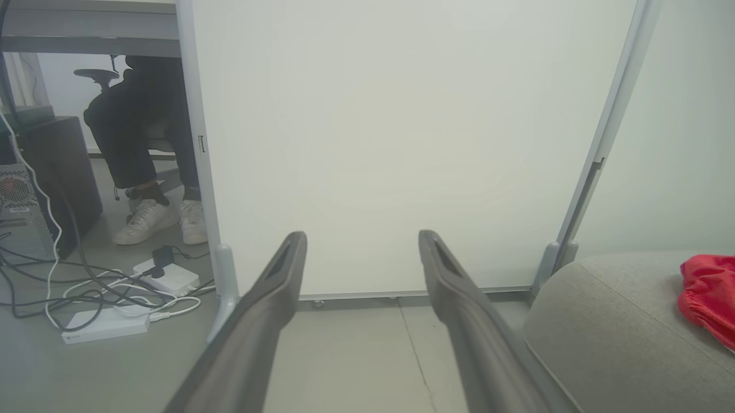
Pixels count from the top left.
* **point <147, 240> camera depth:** 116.5cm
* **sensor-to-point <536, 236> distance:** 84.6cm
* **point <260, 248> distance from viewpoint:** 71.6cm
